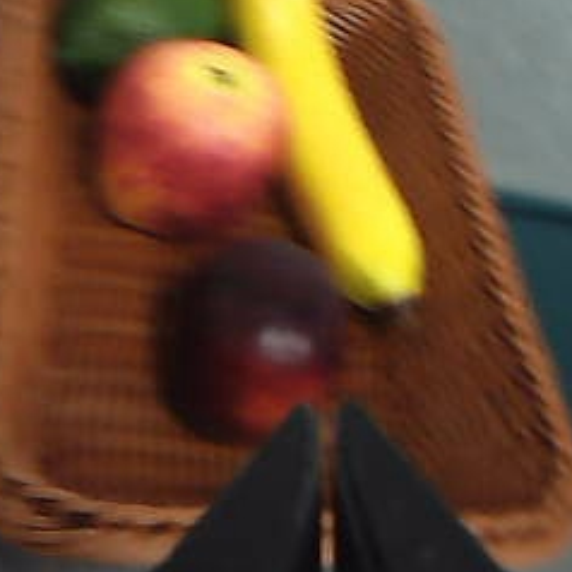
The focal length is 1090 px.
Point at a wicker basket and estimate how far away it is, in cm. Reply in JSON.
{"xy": [22, 486], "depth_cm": 27.1}
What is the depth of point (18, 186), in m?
0.343
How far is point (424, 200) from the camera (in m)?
0.442
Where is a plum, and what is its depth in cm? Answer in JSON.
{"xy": [255, 335], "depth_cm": 33.2}
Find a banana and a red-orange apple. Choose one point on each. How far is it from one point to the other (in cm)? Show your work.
Banana: pixel (316, 87), depth ≈ 44.0 cm
Red-orange apple: pixel (183, 130), depth ≈ 37.1 cm
Gap in the image plane ≈ 4.9 cm
Depth gap = 44.0 - 37.1 = 6.9 cm
Straight-line distance = √(gap in the image plane² + depth gap²) = √(4.9² + 6.9²) = 8.5 cm
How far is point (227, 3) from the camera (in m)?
0.456
